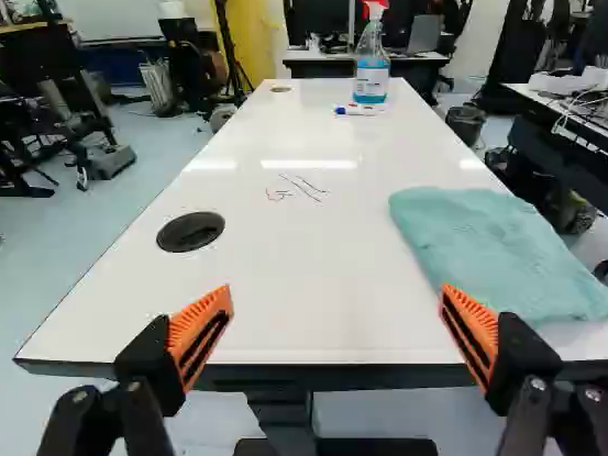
**Question:** is the surface at (373,63) behind the round black grommet seen at (189,231) depth-wise
Reply YES or NO.
**Answer:** YES

**Question:** is the long white table seen at (311,306) behind the dark monitor seen at (332,6) depth-wise
Reply YES or NO.
**Answer:** NO

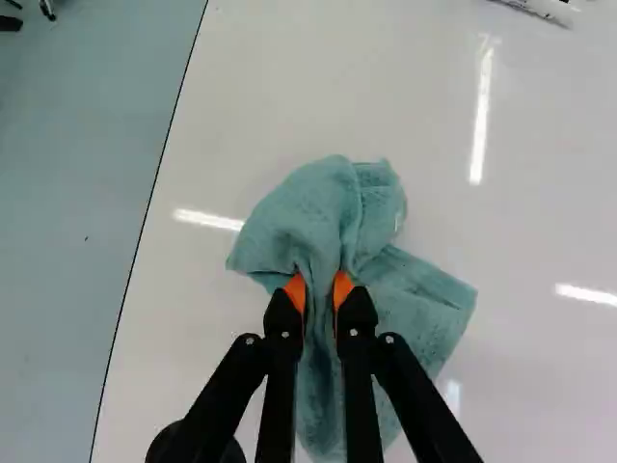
**Question:** is the surface at (305,151) behind the surface at (332,284) depth-wise
Reply YES or NO.
**Answer:** YES

**Question:** is the surface at (512,35) behind the surface at (353,369) depth-wise
Reply YES or NO.
**Answer:** YES

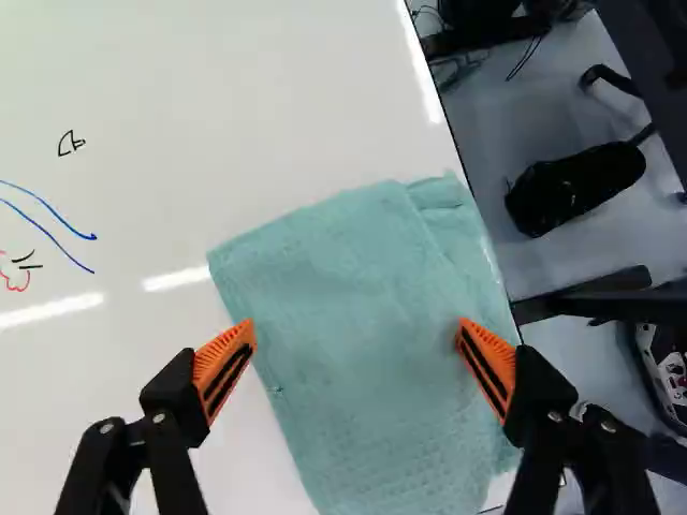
**Question:** is the surface at (296,490) behind the surface at (231,49) depth-wise
Reply YES or NO.
**Answer:** NO

**Question:** is the towel seen at (345,258) behind the surface at (96,37) depth-wise
Reply YES or NO.
**Answer:** NO

